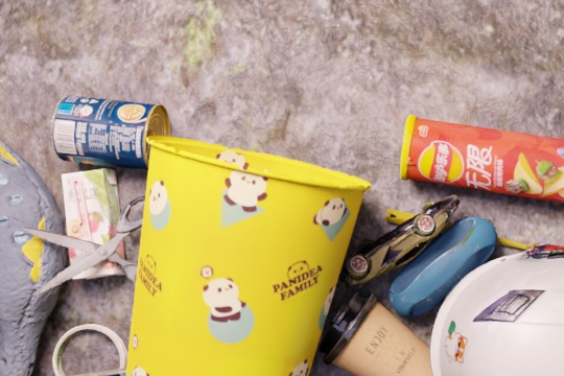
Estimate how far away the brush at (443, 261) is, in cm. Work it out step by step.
Edge pixels: (395, 311), (491, 223)
Real size across the view ~ 14.0 cm
Apparent size = sqrt((491 - 395)**2 + (311 - 223)**2) = 130 px
Focal length ~ 960 px
Depth = focal length * real size / apparent size = 960 * 14.0 / 130 = 103.4 cm
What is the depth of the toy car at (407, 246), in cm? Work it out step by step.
Edge pixels: (346, 281), (460, 201)
Real size across the view ~ 15.0 cm
Apparent size = sqrt((460 - 346)**2 + (281 - 201)**2) = 139 px
Depth = focal length * real size / apparent size = 960 * 15.0 / 139 = 103.6 cm
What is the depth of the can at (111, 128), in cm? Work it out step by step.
Edge pixels: (52, 124), (169, 135)
Real size across the view ~ 13.1 cm
Apparent size = sqrt((169 - 52)**2 + (135 - 124)**2) = 118 px
Depth = focal length * real size / apparent size = 960 * 13.1 / 118 = 106.6 cm
